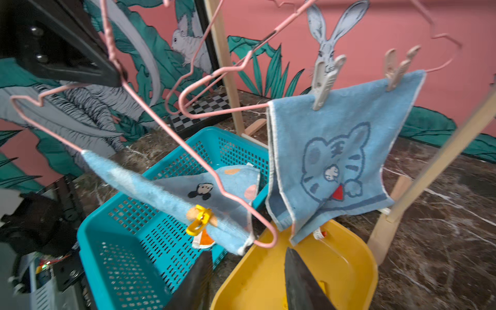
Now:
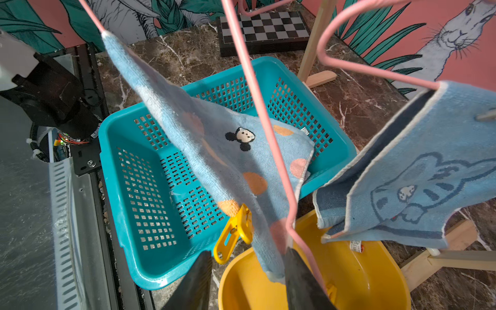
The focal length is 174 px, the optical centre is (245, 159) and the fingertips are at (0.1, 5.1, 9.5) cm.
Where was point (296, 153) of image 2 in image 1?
[246, 182]
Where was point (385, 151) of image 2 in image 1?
[276, 149]
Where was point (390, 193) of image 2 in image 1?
[318, 179]
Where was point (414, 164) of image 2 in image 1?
[308, 150]
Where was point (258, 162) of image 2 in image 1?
[219, 200]
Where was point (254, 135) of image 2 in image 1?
[212, 184]
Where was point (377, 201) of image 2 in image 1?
[310, 188]
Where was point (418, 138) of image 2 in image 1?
[287, 133]
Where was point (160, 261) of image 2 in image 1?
out of view
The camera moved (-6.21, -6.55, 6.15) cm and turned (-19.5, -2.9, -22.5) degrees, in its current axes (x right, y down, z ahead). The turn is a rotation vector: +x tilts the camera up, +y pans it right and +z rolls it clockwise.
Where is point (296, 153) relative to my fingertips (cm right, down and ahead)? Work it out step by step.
Match in image 1: (246, 182)
Lens distortion: small
Corrected for the turn = (246, 182) rotated by (19.5, 2.9, 22.5) degrees = (257, 124)
Parallax in x = 257 - 296 = -39 px
Pixels from centre = 257 - 245 = 12 px
Depth = (focal length * move right - pixels from centre * move ahead) / parallax = (174 * (-6.21) - 12 * 6.15) / (-39) = (-1080.54 - 73.8) / (-39) = -1154.34 / (-39) = 29.6 cm
Right of the camera = (x - centre x) * depth / focal length = (296 - 245) * 29.6 / 174 = 8.7 cm
Down from the camera = (y - centre y) * depth / focal length = (153 - 159) * 29.6 / 174 = -1.0 cm
From the fingertips = (right, down, depth) - fingertips = (8.7, -1.0, 29.6) - (0.1, 5.1, 9.5) = (8.6, -6.1, 20.1) cm
Between the fingers? no
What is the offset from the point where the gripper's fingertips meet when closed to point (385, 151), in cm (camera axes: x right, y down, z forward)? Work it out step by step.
Match in image 1: (276, 149)
Lens distortion: small
Corrected for the turn = (276, 149) rotated by (19.5, 2.9, 22.5) degrees = (301, 103)
Parallax in x = 301 - 385 = -84 px
Pixels from centre = 301 - 245 = 56 px
Depth = (focal length * move right - pixels from centre * move ahead) / parallax = (174 * (-6.21) - 56 * 6.15) / (-84) = (-1080.54 - 344.4) / (-84) = -1424.94 / (-84) = 17.0 cm
Right of the camera = (x - centre x) * depth / focal length = (385 - 245) * 17.0 / 174 = 13.7 cm
Down from the camera = (y - centre y) * depth / focal length = (151 - 159) * 17.0 / 174 = -0.8 cm
From the fingertips = (right, down, depth) - fingertips = (13.7, -0.8, 17.0) - (0.1, 5.1, 9.5) = (13.6, -5.9, 7.5) cm
Between the fingers? no
